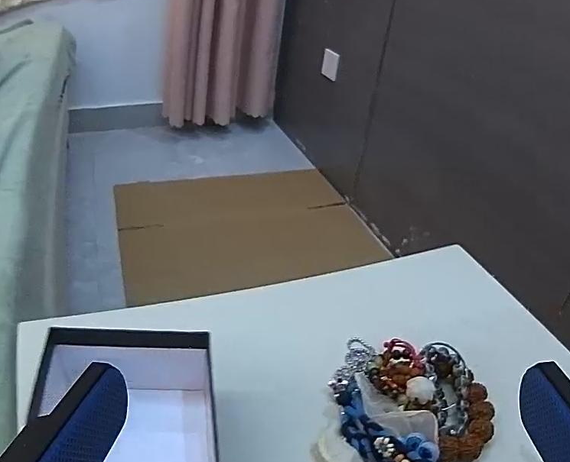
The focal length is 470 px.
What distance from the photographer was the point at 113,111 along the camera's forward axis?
1.66 meters

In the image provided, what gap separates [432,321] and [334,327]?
0.289 ft

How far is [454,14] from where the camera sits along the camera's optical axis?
879 mm

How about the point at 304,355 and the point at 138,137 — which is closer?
the point at 304,355

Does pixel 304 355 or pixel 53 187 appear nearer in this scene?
pixel 304 355

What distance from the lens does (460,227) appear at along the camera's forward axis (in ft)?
3.16

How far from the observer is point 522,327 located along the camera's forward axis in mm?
384

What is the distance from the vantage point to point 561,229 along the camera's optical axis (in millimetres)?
712

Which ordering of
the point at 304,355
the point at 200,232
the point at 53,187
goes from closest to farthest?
the point at 304,355, the point at 53,187, the point at 200,232

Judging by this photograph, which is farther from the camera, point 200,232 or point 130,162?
point 130,162

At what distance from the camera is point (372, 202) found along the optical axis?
50.11 inches

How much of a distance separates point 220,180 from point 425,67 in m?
0.72

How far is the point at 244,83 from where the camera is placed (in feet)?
5.59

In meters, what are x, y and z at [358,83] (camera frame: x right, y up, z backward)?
(0.203, 0.415, -1.269)

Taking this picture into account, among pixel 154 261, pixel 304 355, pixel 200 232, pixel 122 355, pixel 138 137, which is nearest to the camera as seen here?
pixel 122 355

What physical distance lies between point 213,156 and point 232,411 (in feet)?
4.42

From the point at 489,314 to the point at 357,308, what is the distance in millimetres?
124

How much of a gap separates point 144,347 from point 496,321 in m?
0.30

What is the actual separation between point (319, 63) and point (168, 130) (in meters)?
0.64

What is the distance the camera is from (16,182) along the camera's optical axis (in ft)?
1.73

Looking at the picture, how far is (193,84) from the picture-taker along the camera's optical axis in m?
1.58

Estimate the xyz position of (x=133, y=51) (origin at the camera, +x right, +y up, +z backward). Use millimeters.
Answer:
(-562, 652, -1574)

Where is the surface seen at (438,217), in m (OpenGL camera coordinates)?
(0.346, 0.031, -1.023)
